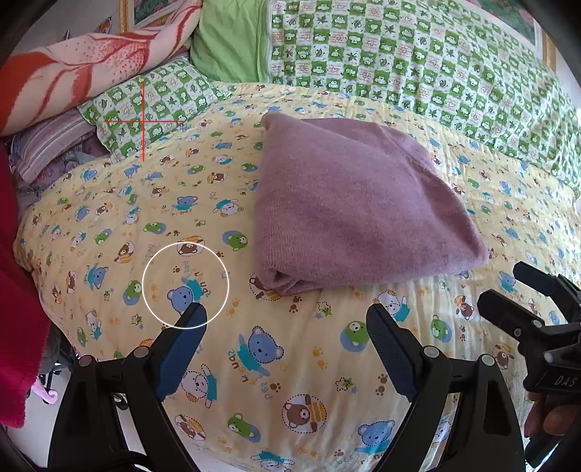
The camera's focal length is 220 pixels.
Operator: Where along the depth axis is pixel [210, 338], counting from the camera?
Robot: 6.3in
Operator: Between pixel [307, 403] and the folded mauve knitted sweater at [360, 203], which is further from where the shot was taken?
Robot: the folded mauve knitted sweater at [360, 203]
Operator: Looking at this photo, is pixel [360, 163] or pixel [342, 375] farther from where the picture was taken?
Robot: pixel [360, 163]
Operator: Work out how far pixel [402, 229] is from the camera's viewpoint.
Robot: 7.0in
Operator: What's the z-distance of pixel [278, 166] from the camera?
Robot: 8.4in
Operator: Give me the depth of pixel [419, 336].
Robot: 6.3in
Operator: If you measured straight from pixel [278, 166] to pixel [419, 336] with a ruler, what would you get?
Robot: 8.2in
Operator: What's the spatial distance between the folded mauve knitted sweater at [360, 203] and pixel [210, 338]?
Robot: 6.8in
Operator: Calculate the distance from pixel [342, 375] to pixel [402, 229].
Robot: 5.2in
